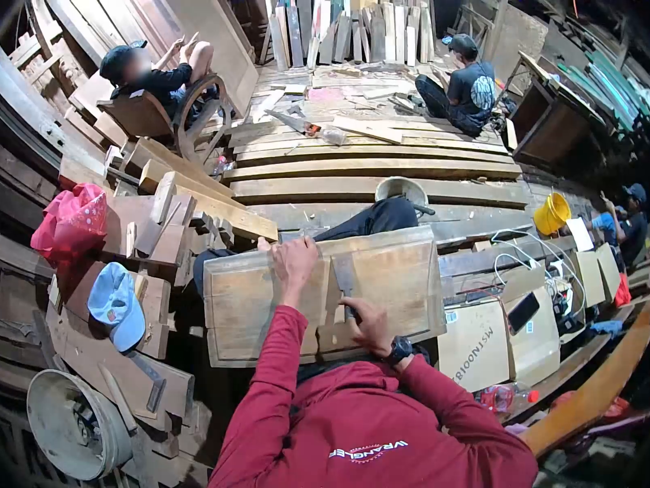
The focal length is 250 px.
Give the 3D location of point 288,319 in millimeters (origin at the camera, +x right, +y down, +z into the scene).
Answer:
(-71, 149, 472)

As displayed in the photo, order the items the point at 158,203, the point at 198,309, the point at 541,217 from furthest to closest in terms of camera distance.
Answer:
the point at 541,217, the point at 198,309, the point at 158,203

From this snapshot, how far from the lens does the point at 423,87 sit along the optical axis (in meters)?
1.69

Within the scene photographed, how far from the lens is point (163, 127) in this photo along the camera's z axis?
109.9 cm

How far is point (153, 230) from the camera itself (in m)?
0.62

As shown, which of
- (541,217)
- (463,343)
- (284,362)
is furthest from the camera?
(541,217)

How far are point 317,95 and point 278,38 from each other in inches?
45.20

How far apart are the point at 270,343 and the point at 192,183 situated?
3.199 ft

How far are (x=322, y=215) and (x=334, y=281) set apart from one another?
39.05 inches

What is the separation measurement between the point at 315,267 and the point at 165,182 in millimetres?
575

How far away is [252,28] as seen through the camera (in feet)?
8.99

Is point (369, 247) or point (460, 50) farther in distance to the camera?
point (460, 50)

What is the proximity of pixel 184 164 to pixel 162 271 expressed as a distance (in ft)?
2.62

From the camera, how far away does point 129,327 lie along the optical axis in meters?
0.49

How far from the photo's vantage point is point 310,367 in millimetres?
500

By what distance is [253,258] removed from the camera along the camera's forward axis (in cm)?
59.1

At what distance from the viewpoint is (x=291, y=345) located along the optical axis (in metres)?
0.46

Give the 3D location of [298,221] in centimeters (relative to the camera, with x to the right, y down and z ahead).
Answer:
(-15.9, -13.5, 151.3)

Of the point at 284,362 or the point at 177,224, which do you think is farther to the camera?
the point at 177,224

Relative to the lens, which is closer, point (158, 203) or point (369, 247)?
point (369, 247)

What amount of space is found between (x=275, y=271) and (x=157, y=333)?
1.183 feet

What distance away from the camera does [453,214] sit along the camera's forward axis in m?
1.53

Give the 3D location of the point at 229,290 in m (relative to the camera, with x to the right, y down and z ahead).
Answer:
(-0.227, 0.111, 0.558)
